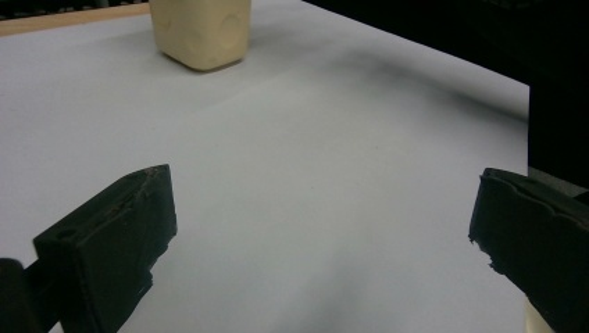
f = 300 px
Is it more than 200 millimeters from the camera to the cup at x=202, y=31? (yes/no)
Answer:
yes
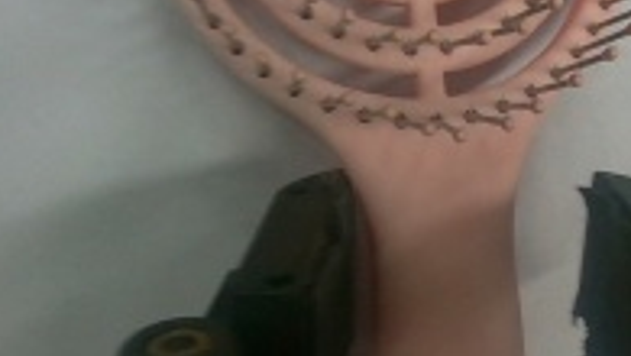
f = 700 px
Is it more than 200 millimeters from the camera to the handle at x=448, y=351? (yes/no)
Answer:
no
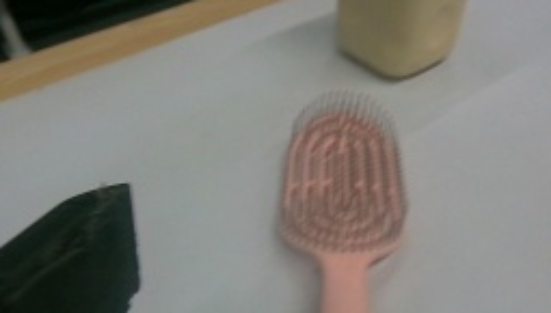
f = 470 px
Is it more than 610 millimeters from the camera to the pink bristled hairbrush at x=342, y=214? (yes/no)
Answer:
no
